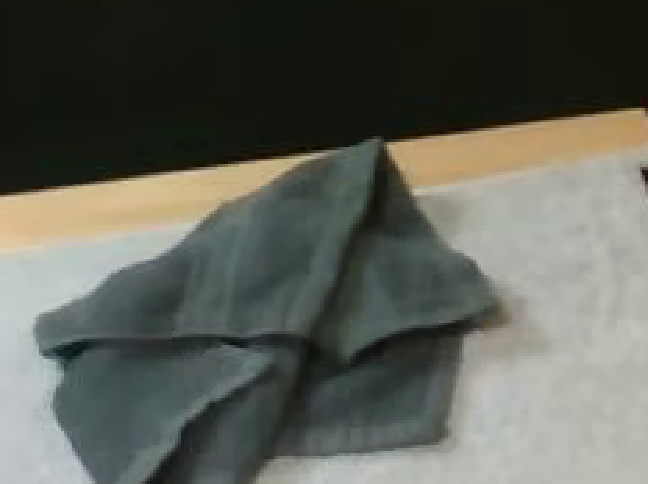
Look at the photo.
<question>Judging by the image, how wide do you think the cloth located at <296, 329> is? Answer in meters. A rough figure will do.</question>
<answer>~0.19 meters</answer>
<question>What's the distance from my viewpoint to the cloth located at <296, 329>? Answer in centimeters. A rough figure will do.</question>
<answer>~71 centimeters</answer>
